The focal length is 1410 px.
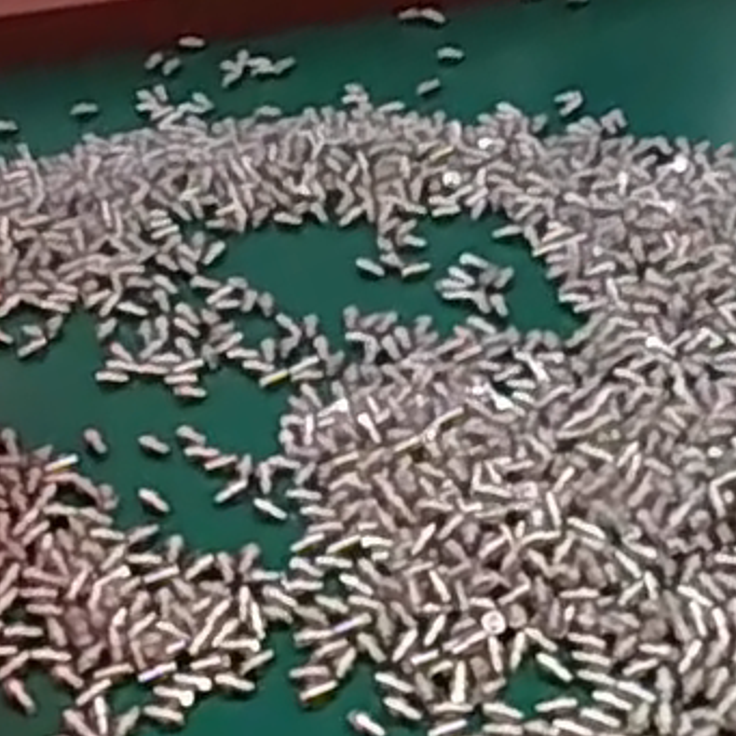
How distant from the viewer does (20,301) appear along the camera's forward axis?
1.503ft

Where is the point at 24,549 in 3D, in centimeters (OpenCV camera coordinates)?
(-9.3, 4.9, 37.9)

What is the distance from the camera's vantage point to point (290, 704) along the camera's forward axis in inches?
13.53

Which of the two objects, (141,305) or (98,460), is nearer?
(98,460)

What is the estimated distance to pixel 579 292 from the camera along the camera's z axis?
17.99 inches

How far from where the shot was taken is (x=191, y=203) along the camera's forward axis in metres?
0.49

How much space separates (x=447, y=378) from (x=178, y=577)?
10.5 centimetres

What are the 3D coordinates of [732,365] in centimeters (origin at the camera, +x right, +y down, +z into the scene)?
(11.0, -0.1, 42.8)

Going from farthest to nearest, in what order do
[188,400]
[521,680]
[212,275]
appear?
[212,275]
[188,400]
[521,680]

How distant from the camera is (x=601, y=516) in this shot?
37.4 cm

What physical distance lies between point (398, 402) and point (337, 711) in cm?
10.6

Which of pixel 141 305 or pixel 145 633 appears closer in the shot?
pixel 145 633

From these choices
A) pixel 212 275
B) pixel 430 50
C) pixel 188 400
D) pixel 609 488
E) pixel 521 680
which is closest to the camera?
pixel 521 680

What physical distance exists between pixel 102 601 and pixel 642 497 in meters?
0.15

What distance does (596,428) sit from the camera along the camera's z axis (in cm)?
40.5

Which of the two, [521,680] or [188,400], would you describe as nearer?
[521,680]

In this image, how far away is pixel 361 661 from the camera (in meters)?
0.35

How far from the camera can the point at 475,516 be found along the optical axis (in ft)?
1.22

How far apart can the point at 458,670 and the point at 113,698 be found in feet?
0.28

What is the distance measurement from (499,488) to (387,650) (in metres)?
0.06

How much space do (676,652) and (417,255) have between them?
17.4 cm

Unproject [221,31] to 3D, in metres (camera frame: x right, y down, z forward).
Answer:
(-0.061, -0.139, 0.584)

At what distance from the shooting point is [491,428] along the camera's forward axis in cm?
40.3
